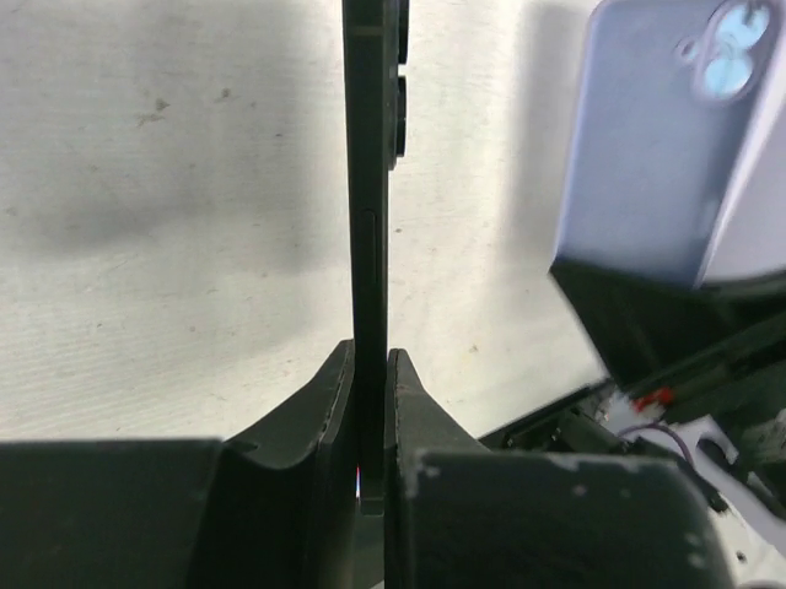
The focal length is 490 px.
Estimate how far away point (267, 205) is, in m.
0.210
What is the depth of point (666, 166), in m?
0.237
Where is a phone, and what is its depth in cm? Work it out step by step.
Location: (676, 68)
Opposite edges: (578, 109), (739, 146)
Size in the image = sqrt((739 - 578)^2 + (146 - 109)^2) = 165 px
Actual size ≈ 7.8 cm
Distance from the camera = focal length * actual size / size in the image = 490 * 7.8 / 165 = 23.2 cm
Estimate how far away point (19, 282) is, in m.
0.166
